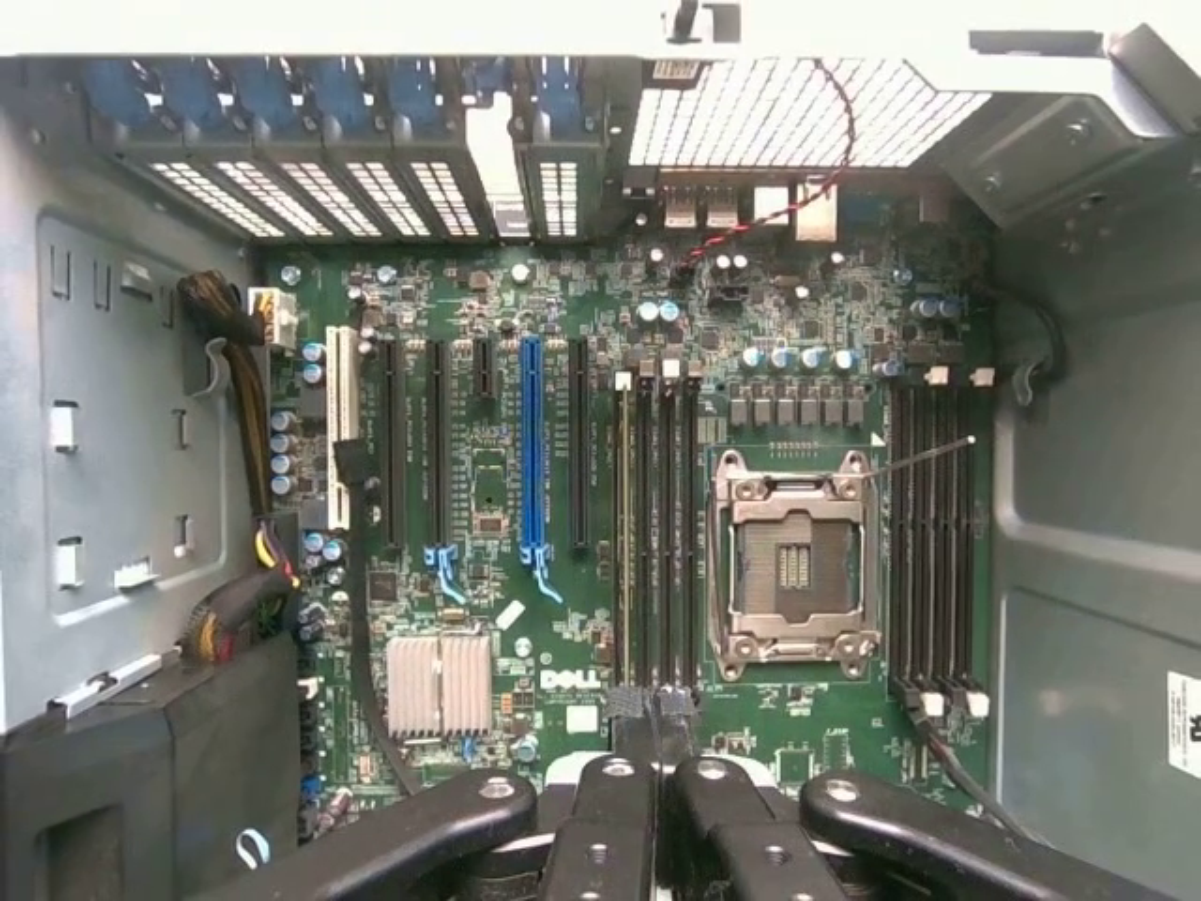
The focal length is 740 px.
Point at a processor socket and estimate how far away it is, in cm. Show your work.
Position in the image: (794, 545)
Endpoints: (793, 473), (793, 661)
Span in pixels = 661 - 473 = 188 px
Real span ≈ 8.4 cm
Depth = focal length · real span / span in pixels = 740 · 8.4 / 188 = 33.1 cm
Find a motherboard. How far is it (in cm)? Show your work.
Position in the image: (668, 468)
Endpoints: (278, 507), (988, 500)
Span in pixels = √((988 - 278)² + (507 - 500)²) = 710 px
Real span ≈ 32.1 cm
Depth = focal length · real span / span in pixels = 740 · 32.1 / 710 = 33.5 cm
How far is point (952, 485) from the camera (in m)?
0.335
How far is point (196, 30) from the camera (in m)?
0.176
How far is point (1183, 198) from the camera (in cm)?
22.7
